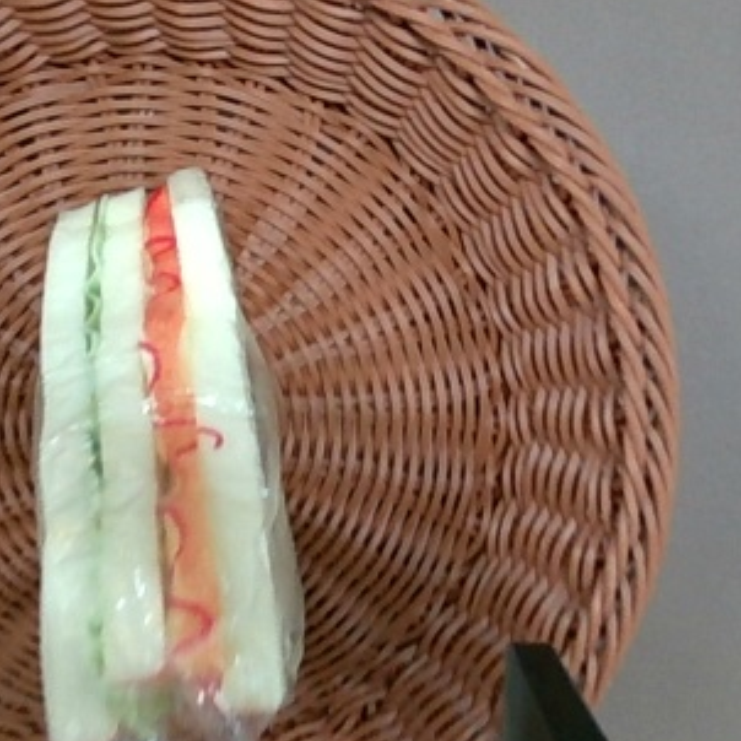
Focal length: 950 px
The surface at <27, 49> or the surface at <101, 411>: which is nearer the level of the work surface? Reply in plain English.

It's the surface at <27, 49>.

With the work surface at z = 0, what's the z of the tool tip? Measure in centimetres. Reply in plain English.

I'd estimate 15.1 centimetres.

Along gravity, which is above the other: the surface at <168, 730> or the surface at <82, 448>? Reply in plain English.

It's the surface at <168, 730>.

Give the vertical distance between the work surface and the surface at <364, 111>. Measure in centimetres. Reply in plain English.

It's 1.8 centimetres up.

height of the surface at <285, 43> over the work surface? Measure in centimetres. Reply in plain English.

Its height is 2.6 centimetres.

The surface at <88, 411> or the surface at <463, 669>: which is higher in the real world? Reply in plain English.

The surface at <88, 411> is higher.

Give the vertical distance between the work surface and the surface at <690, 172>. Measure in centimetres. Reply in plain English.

Its height is 0.0 centimetres.

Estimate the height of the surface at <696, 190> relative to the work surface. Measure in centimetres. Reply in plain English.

It's 0.0 centimetres up.

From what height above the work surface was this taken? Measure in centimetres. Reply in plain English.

The camera is at 30.9 centimetres.

